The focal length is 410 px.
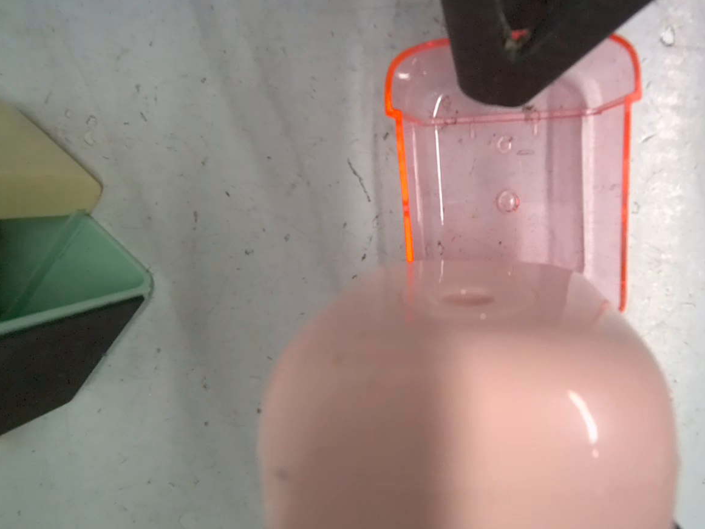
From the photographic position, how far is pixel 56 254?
0.505ft

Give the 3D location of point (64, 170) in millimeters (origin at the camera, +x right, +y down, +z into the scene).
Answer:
(-77, -26, 137)

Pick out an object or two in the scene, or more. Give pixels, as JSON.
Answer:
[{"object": "clear pink tray", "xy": [514, 190]}]

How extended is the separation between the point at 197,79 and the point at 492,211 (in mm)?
95

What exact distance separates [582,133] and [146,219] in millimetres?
133

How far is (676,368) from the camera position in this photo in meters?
0.102

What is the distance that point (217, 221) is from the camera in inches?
5.41

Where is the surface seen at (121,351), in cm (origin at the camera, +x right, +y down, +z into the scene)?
(-6.9, 2.5, 15.4)

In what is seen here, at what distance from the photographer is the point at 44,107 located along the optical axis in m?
0.149

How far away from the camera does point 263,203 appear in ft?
0.433

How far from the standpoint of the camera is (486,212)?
4.40 inches

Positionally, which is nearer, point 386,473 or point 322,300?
point 386,473

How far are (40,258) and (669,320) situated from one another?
0.630ft

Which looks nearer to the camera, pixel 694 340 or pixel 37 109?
pixel 694 340

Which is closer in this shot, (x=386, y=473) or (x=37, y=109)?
(x=386, y=473)

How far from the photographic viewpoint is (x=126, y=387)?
156 mm

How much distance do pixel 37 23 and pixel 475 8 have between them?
0.459ft

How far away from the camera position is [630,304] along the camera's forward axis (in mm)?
103
